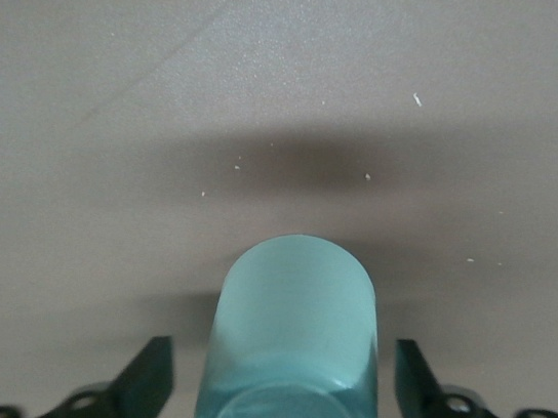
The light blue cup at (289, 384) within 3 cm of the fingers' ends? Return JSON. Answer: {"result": false}
